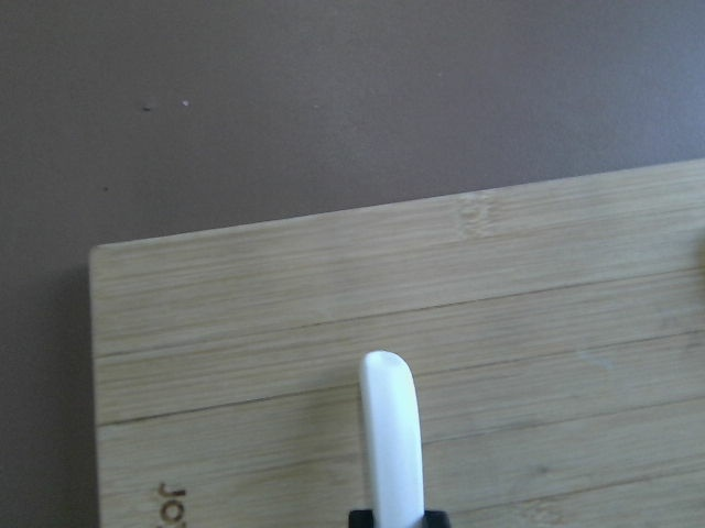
Operator: What's the depth to the surface at column 98, row 362? Use cm. Answer in a sentence.
Robot: The distance between the lens and the surface at column 98, row 362 is 17.5 cm.
Operator: Report the depth value at the surface at column 101, row 43. Use cm. Answer in a sentence.
Robot: The z-distance from the camera to the surface at column 101, row 43 is 22.4 cm.
Operator: Say the depth of the surface at column 251, row 184. Use cm. Answer in a sentence.
Robot: From the viewpoint of this photo, the surface at column 251, row 184 is 20.8 cm away.
Operator: Which has the larger distance to the camera, the surface at column 129, row 90 or the surface at column 584, row 359? Answer in a sentence.
Robot: Between the surface at column 129, row 90 and the surface at column 584, row 359, the one lying at greater depth is the surface at column 129, row 90.
